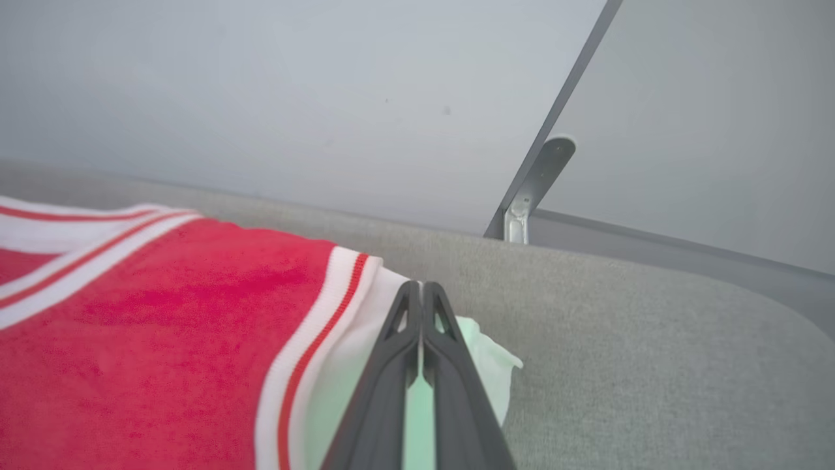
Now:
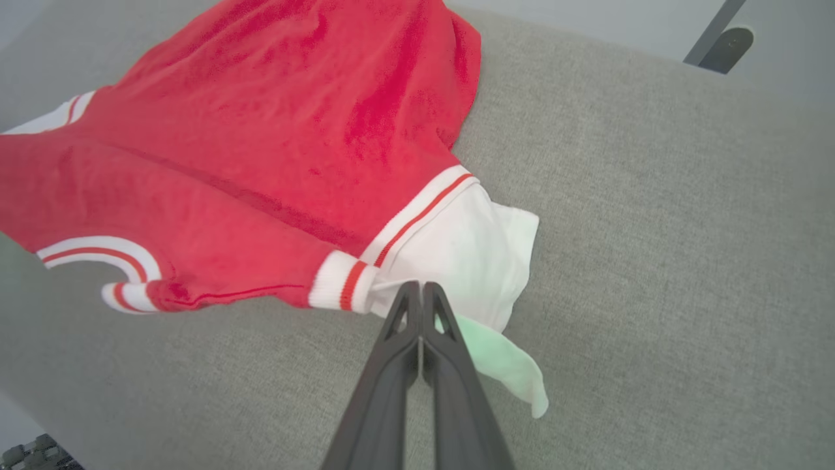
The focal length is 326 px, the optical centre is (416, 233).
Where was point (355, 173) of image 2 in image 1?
out of view
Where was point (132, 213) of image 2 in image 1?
out of view
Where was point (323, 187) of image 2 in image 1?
out of view
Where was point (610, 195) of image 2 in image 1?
out of view
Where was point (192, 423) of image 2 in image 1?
out of view
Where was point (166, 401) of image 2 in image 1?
out of view
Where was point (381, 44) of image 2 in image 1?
out of view
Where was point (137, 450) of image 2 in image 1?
out of view
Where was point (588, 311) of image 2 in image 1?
out of view
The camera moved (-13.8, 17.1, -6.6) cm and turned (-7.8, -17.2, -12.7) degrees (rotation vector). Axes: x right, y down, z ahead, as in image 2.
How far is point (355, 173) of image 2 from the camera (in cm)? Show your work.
Same point in image 1: out of view, so can't triangulate
Depth ≈ 21.6 cm
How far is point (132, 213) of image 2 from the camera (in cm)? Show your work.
Same point in image 1: out of view, so can't triangulate
Depth ≈ 21.3 cm
